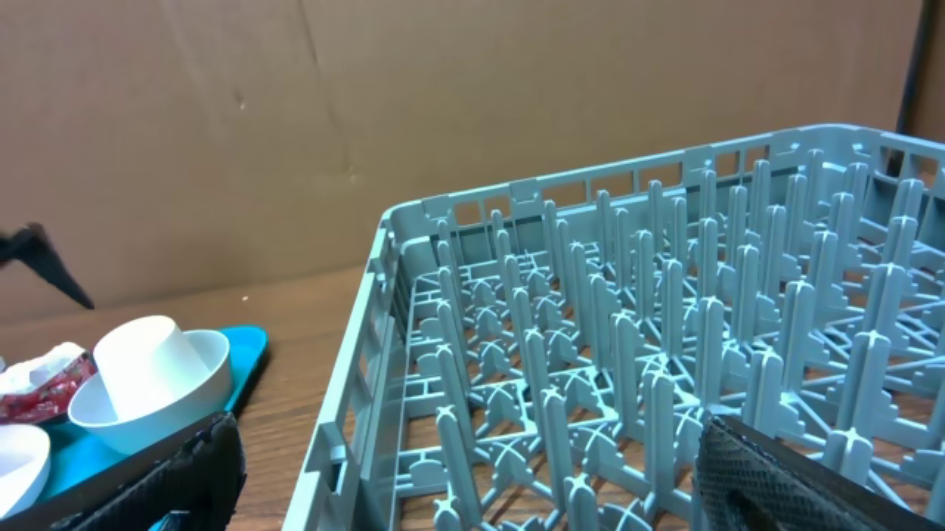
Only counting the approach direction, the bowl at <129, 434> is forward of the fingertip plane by 0.19 m.
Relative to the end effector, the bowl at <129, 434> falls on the left.
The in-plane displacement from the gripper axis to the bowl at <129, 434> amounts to 0.25 m to the left and 0.19 m down.
